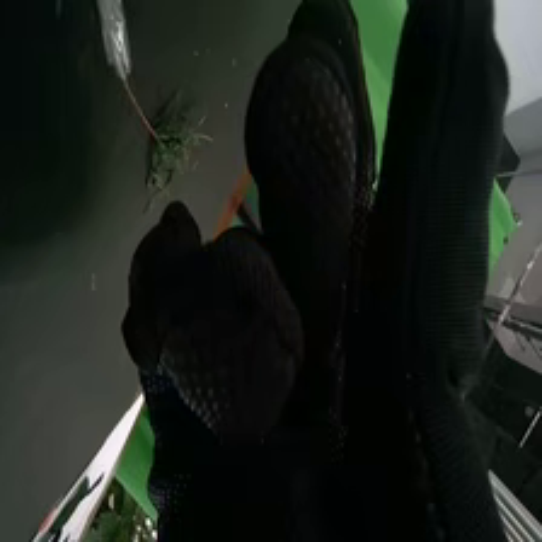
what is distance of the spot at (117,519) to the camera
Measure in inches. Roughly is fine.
101 in

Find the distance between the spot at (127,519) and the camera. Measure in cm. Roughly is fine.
259 cm

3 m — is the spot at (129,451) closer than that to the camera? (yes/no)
Yes

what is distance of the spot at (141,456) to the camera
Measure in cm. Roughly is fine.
143 cm

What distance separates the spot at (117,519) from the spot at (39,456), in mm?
3031 mm

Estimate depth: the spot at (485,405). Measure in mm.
2289 mm

